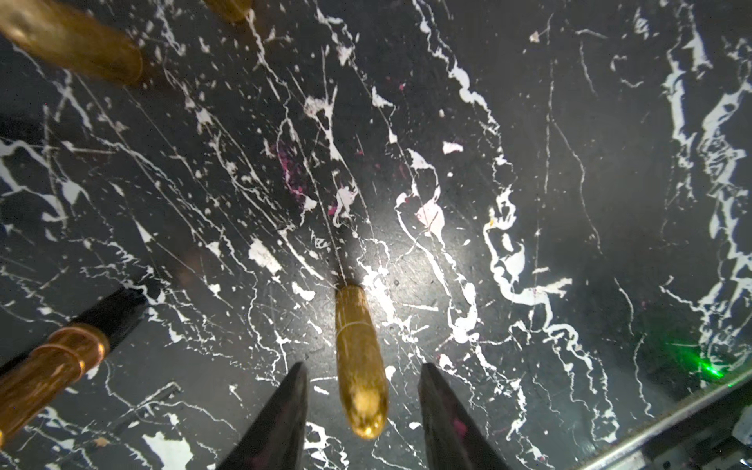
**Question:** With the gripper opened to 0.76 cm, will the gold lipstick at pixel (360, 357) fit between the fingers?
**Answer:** no

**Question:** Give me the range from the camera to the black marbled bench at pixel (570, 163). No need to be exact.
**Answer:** 0.14 m

